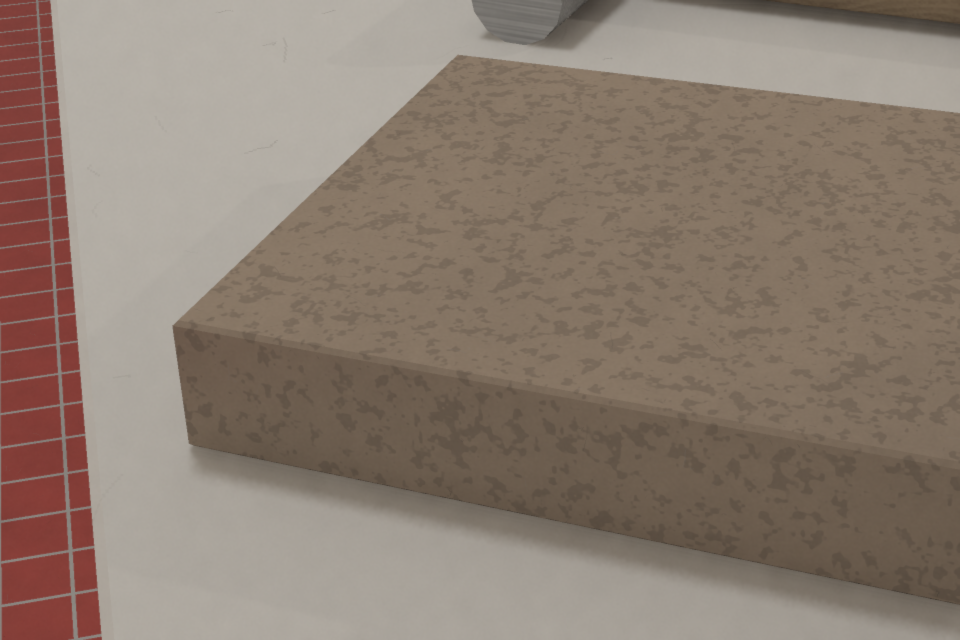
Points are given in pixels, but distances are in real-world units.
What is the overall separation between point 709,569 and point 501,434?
0.039 m

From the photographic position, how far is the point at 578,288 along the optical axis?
11.78 inches

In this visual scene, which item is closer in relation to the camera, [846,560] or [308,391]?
[846,560]

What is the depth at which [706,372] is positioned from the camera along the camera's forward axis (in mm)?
274

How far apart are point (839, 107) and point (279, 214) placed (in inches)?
4.86

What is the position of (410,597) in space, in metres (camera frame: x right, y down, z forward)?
(-0.011, 0.043, 0.269)

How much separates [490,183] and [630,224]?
0.032m

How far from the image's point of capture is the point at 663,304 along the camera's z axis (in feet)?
0.963

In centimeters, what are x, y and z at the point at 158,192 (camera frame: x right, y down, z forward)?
(-7.3, -2.9, 39.7)

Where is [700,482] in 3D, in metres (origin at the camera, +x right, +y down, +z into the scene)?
(0.034, 0.025, 0.269)

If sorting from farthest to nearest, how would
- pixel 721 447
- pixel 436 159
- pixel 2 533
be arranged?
1. pixel 2 533
2. pixel 436 159
3. pixel 721 447

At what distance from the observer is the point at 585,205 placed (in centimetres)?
32.7

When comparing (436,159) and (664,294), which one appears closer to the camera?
(664,294)

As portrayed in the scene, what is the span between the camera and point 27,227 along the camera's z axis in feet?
5.897

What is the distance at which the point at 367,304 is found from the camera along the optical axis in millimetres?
297

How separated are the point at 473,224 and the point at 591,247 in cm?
2.4

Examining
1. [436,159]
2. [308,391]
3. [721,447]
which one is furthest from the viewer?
[436,159]

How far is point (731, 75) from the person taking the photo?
44.6cm

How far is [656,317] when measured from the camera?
0.290 metres

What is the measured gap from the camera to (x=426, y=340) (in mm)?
286

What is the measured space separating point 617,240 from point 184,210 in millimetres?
118

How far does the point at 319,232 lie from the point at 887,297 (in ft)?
0.337

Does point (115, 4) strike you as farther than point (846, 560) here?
Yes
